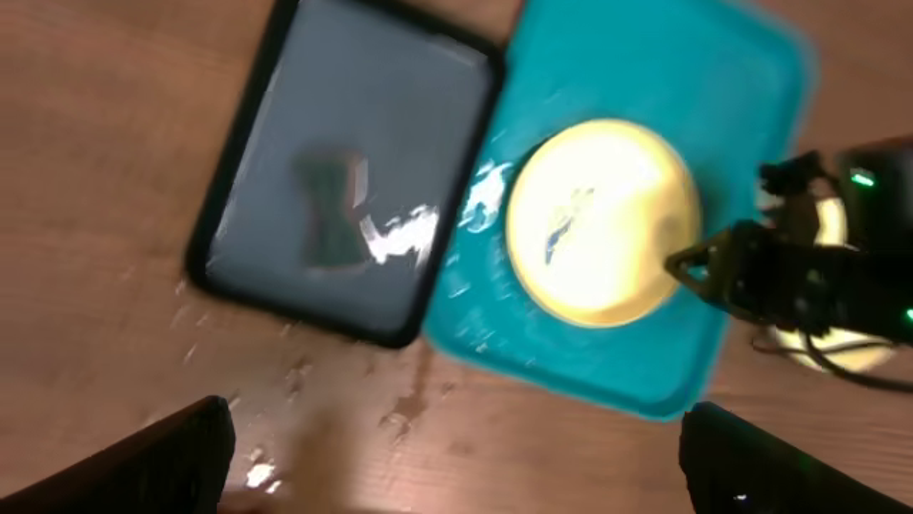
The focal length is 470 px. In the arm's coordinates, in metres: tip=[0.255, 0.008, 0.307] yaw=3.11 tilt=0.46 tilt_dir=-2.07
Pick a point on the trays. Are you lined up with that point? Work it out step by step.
Trays: pixel (385, 307)
Spot straight below the gripper: (378, 279)
Offset right in the image ~ 0.007 m
Offset up in the image ~ -0.025 m
Image right, in the arm's axes = (cos(yaw), sin(yaw)) = (cos(3.11), sin(3.11)) = (-1.000, 0.032)
Image up, in the arm's axes = (-sin(yaw), cos(yaw)) = (-0.032, -1.000)
Move = offset right * image right + offset up * image up = 0.007 * (-1.000, 0.032) + (-0.025) * (-0.032, -1.000) = (-0.006, 0.025) m
Target = tip + move = (0.255, 0.008) + (-0.006, 0.025) = (0.249, 0.033) m
Distance to move = sqrt((-0.006)**2 + 0.025**2) = 0.026 m
Lined up (within 0.02 m)? 0.026 >= 0.02, so no
